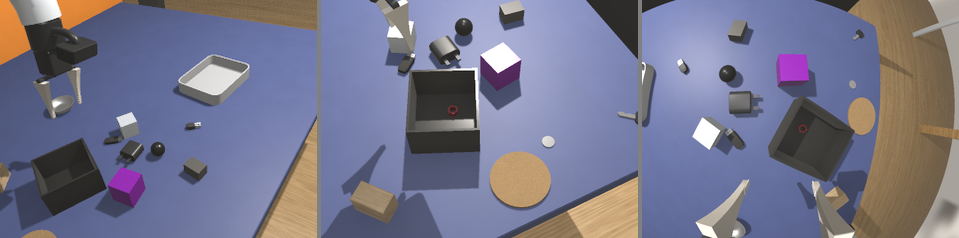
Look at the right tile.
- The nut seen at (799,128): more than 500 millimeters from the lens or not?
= Nope
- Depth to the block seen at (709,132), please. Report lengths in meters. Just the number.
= 0.197
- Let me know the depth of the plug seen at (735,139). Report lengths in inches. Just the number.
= 9.4
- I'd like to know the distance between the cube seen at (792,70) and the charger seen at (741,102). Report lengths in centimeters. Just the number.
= 10.3
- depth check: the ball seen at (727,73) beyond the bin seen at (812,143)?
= Nope
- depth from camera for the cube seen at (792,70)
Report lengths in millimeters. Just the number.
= 223
